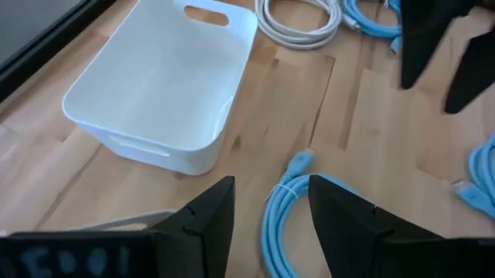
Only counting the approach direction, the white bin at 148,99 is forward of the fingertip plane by 220 mm.
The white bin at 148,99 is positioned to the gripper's left.
